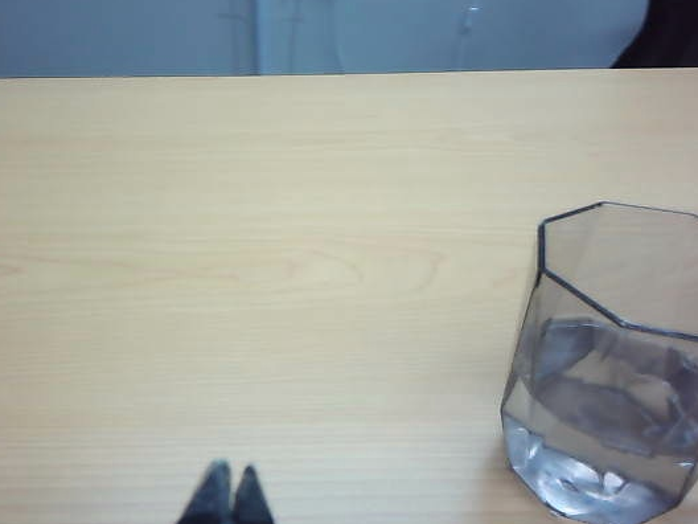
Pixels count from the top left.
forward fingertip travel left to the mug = 8.1 cm.
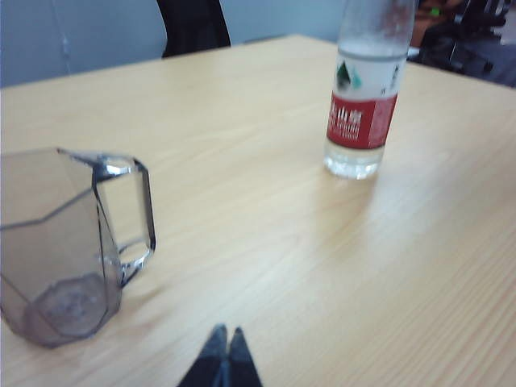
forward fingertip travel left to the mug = 8.6 cm.
